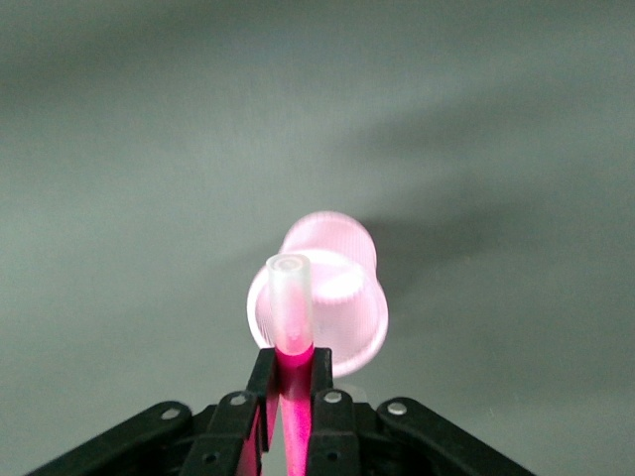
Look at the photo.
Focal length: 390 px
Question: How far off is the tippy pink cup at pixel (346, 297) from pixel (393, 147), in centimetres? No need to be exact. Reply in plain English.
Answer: The tippy pink cup at pixel (346, 297) lies at a distance from pixel (393, 147) of about 14 centimetres.

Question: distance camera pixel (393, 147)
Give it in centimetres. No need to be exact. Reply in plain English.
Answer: The camera sees pixel (393, 147) at a depth of 30 centimetres.

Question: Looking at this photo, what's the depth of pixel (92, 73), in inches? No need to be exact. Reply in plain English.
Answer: Seen from the camera, pixel (92, 73) lies at a depth of 12 inches.

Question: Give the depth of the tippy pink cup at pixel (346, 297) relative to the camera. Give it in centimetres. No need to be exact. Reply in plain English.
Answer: From where the picture was taken, the tippy pink cup at pixel (346, 297) is about 34 centimetres away.

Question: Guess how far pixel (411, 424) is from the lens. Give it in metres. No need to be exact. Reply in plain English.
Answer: Along the camera's viewing axis, pixel (411, 424) is 0.10 metres out.

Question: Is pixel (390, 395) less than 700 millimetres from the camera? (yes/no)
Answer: yes

